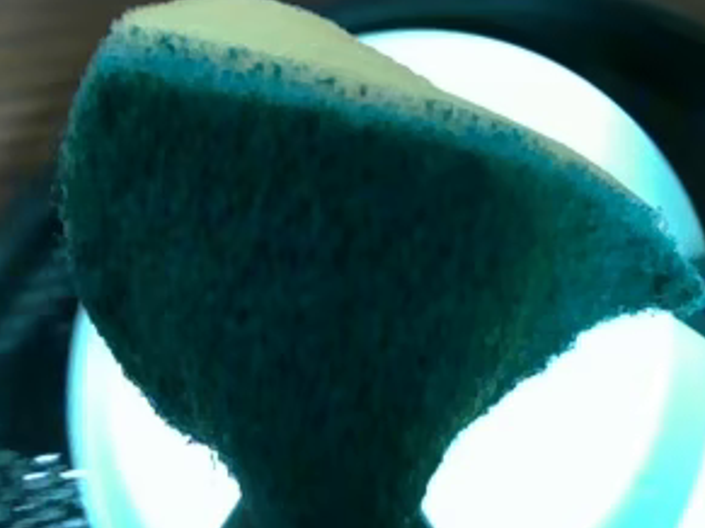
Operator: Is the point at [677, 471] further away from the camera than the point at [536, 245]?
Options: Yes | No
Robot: Yes
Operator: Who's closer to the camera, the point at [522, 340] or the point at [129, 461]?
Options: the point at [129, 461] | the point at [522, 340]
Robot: the point at [522, 340]
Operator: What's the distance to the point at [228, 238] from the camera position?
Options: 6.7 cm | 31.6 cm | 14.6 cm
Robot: 6.7 cm
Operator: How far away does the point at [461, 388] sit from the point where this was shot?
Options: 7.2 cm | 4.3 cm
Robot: 7.2 cm
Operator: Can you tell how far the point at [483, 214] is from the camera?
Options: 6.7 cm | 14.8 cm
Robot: 6.7 cm
